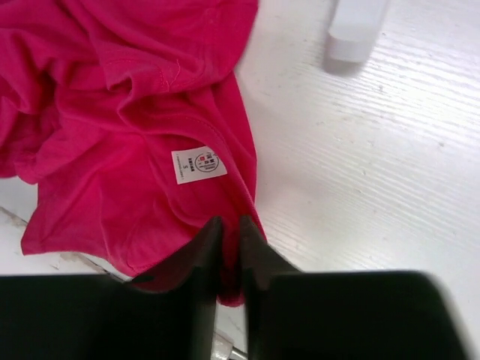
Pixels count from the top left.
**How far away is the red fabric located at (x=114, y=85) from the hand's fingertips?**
Close to 6.3 inches.

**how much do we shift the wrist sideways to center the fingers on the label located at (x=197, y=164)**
About 1.1 inches to the left, I think.

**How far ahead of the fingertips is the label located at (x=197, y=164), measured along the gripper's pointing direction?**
About 2.7 inches along the axis.

